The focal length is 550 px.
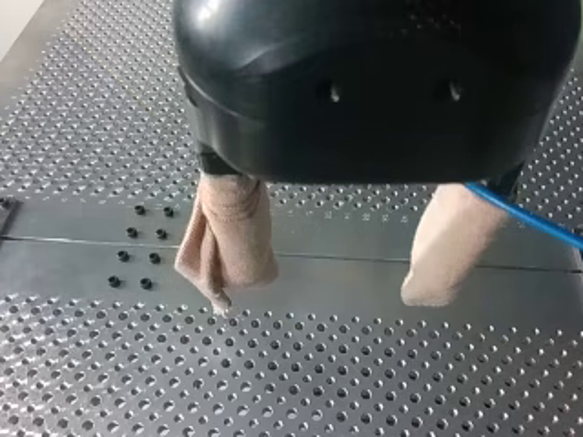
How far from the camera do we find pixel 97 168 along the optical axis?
2.108ft

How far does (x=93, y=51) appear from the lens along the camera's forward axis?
0.791m

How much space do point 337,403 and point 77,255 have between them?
11.66 inches

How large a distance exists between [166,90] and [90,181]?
17.5 cm

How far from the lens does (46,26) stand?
2.739 feet

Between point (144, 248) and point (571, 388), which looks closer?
point (571, 388)

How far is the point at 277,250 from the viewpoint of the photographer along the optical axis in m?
0.558

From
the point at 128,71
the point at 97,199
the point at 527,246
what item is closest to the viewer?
the point at 527,246

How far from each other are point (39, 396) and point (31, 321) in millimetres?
76

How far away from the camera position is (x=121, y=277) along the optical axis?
54.1 cm

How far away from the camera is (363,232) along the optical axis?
1.876 feet

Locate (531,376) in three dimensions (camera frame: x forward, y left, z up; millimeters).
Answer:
(462, -204, -134)

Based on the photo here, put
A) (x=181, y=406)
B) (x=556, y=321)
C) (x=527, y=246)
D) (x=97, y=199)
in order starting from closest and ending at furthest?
(x=181, y=406), (x=556, y=321), (x=527, y=246), (x=97, y=199)

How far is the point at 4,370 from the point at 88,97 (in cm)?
37.6

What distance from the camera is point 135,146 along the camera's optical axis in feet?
2.180

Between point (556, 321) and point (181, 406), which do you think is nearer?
point (181, 406)

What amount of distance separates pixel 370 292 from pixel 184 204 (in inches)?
8.80

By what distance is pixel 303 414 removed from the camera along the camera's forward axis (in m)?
0.446

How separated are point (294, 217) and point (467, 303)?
0.196 metres

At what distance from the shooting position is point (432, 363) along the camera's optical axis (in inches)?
18.58

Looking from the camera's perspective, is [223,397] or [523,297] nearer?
[223,397]

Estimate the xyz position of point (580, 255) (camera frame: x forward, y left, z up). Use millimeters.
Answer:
(540, -287, -37)

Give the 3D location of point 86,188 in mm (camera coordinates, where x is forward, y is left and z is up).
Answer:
(621, 225, 33)
